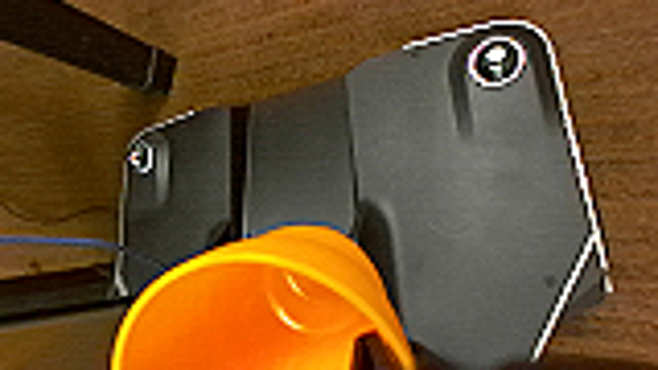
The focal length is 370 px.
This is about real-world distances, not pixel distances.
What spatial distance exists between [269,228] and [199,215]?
4.30 inches

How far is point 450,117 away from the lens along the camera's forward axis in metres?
0.425

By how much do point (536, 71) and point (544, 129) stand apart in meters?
0.064

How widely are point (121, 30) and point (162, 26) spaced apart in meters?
0.095

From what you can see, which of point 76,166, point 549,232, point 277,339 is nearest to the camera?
point 277,339

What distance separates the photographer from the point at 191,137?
23.27 inches

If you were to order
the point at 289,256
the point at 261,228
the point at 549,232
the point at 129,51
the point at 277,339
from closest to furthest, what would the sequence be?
the point at 289,256 → the point at 277,339 → the point at 549,232 → the point at 261,228 → the point at 129,51

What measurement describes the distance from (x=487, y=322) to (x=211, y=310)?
32.2 centimetres

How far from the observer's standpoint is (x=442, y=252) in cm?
40.2

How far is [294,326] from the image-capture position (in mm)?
170

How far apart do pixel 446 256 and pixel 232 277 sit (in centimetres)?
30.7

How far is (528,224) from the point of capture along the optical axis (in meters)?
0.375

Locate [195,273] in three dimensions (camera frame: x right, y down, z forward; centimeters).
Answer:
(-4.4, 2.9, 12.2)

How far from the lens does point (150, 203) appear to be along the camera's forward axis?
60.3 centimetres

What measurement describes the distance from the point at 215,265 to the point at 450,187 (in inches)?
13.24

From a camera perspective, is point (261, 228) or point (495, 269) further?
point (261, 228)

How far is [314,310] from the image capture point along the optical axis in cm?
16.9

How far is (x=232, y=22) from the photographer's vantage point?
0.805 metres

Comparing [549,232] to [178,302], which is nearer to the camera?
[178,302]

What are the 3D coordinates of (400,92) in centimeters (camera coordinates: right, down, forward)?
(8.8, -11.3, 45.5)

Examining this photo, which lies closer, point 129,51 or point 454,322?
point 454,322

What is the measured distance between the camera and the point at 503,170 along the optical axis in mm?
393

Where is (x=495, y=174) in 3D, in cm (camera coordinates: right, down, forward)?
(17.7, -1.1, 39.6)
